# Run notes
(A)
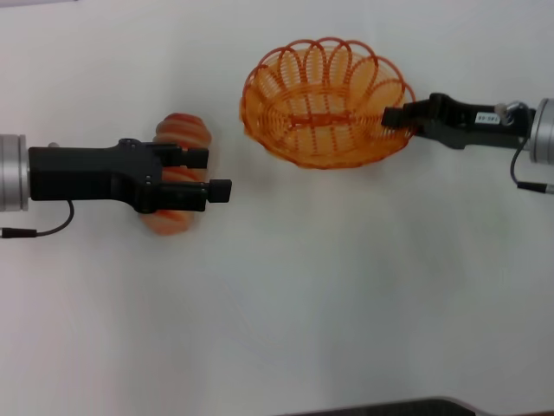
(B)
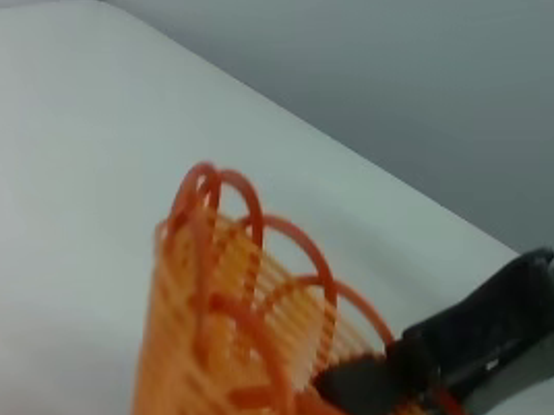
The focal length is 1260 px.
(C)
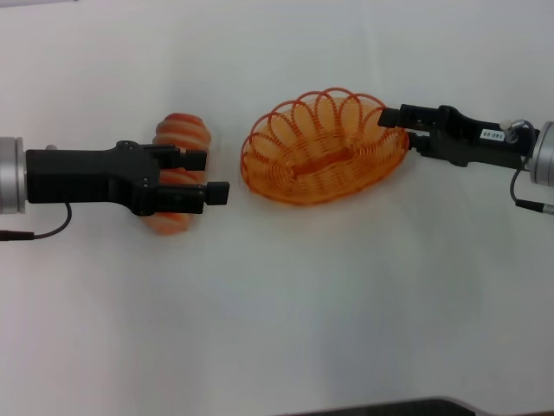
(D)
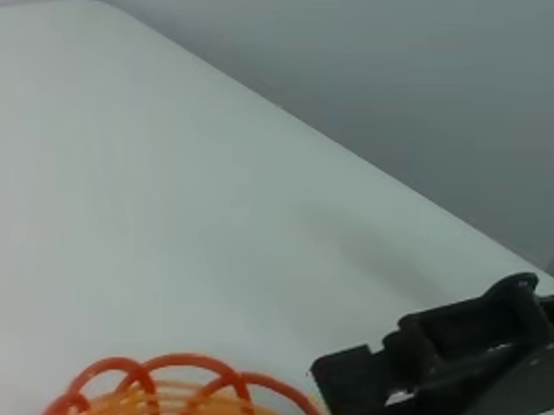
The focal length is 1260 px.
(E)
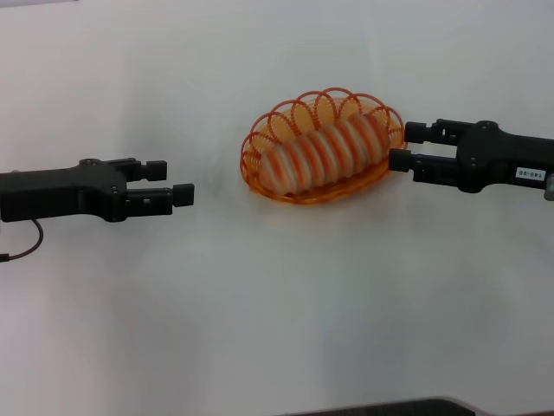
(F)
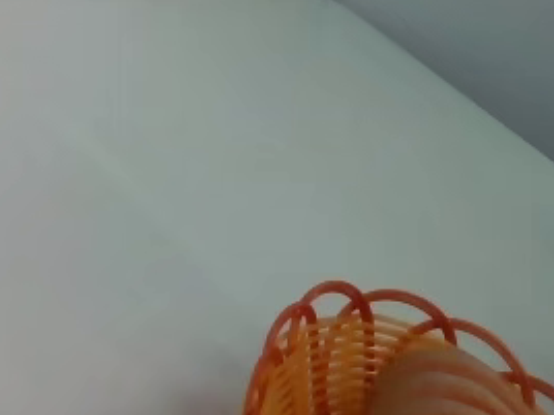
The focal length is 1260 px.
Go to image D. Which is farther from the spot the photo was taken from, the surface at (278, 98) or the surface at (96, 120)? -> surface at (278, 98)
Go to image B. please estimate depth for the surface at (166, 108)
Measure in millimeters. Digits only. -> 700
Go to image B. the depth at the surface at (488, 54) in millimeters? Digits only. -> 799
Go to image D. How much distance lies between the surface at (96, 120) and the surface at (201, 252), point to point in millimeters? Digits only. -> 114
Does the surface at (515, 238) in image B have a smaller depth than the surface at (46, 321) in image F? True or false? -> false
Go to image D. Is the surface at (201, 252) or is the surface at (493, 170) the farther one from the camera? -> surface at (493, 170)
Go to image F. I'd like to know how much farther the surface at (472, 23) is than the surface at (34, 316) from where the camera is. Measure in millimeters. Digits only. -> 458
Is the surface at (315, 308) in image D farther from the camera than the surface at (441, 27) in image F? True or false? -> false
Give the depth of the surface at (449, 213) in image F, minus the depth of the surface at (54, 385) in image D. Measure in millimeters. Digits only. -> 205
